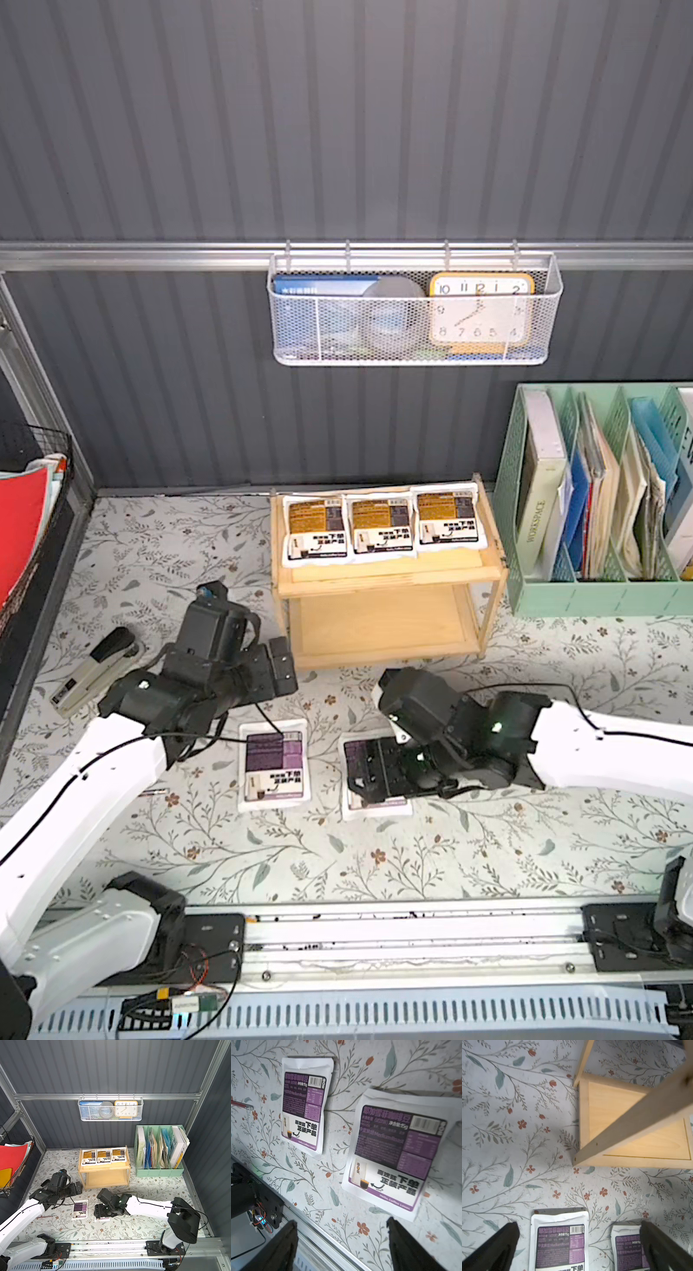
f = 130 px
1. How far ahead along the tool axis is the red pen at [233, 1102] from the TCP? A rough figure will do.
251 millimetres
2. is the red pen at [233, 1102] on the gripper's right side
no
3. The red pen at [233, 1102] relative to the end effector axis, up/down, as seen from the wrist camera? A rough figure will do.
up 51 millimetres
